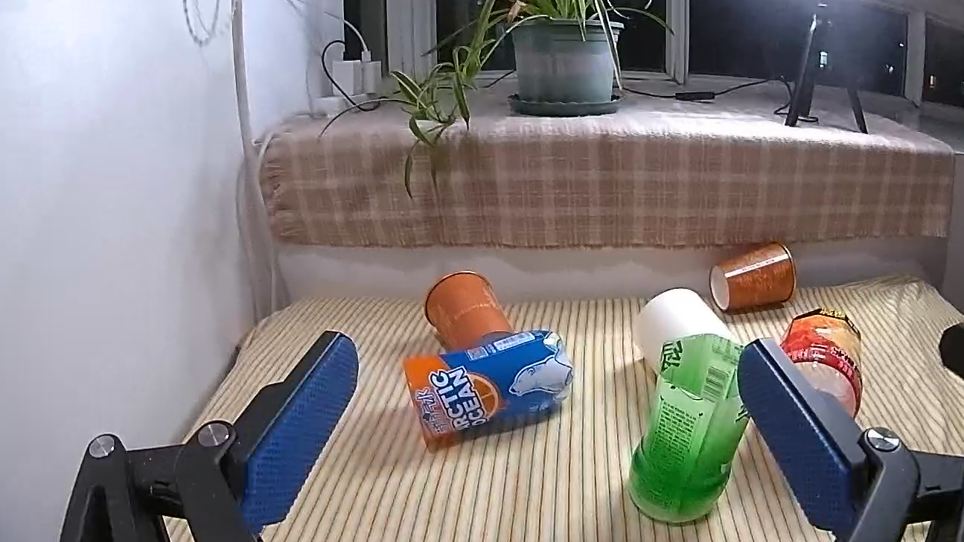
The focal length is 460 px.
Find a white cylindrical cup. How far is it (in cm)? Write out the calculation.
Location: (676, 314)
Endpoints: (636, 343), (712, 309)
Apparent size = sqrt((712 - 636)^2 + (343 - 309)^2) = 83 px
Real size: about 7.0 cm
Distance = focal length * real size / apparent size = 460 * 7.0 / 83 = 38.8 cm
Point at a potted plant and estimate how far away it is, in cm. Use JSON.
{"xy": [556, 11], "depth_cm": 50.9}
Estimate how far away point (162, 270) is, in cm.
31.5
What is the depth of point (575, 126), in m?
0.461
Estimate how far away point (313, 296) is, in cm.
51.7
